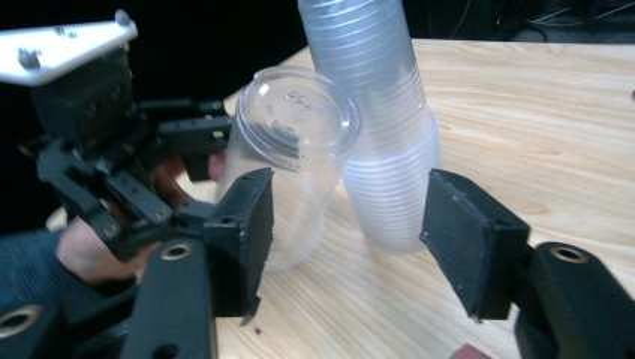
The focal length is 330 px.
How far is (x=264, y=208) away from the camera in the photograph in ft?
0.28

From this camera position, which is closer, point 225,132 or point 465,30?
point 225,132

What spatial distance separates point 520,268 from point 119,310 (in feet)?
0.28

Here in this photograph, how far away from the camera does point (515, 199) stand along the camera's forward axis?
249 millimetres

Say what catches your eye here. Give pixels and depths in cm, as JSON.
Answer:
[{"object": "held cup", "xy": [292, 150], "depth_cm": 13.3}]

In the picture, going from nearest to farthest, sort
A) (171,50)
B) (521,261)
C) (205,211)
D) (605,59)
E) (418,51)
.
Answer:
(521,261) < (205,211) < (605,59) < (418,51) < (171,50)

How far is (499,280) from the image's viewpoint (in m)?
0.07

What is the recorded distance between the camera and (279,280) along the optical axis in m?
0.27

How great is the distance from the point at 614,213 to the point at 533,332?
0.22 metres

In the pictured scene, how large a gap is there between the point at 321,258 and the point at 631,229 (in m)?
0.21

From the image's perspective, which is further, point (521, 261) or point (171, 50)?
point (171, 50)

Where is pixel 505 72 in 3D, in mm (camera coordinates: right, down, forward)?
(221, -125, 379)

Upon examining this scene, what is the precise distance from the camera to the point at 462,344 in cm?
19.0

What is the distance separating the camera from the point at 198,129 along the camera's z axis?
0.20 meters

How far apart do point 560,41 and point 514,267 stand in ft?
6.11

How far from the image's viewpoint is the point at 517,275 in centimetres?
6.9

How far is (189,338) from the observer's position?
0.156 ft

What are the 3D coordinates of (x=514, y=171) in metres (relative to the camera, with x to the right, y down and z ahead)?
(0.164, -0.006, 0.269)
